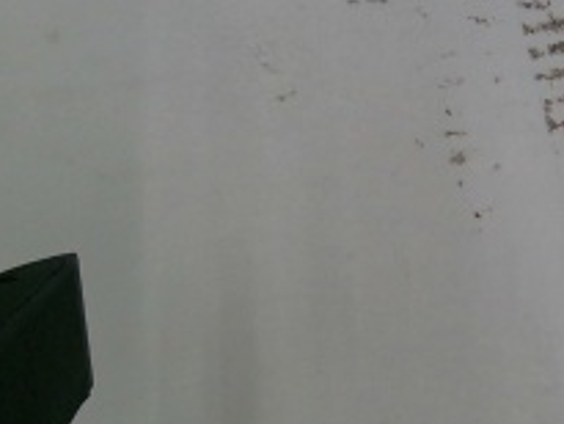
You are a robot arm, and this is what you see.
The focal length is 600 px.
(1) If I'm looking through this camera, how far away is the point at (x=116, y=128) in inches? Number only.
Solution: 8.3
(2) What's the z-distance of the point at (x=433, y=12) from the camera in inches? Number only.
Solution: 9.4
(3) Which is farther from the spot the photo was taken from, the point at (x=427, y=408) or the point at (x=364, y=1)?
Solution: point at (x=364, y=1)
(4) Find the distance between the point at (x=50, y=150) and the camera. I need it in inches. Number only.
Solution: 8.2
(5) I'm wondering how far the point at (x=116, y=128) is from the point at (x=364, y=1). I need it in inches. Number only.
Solution: 4.2
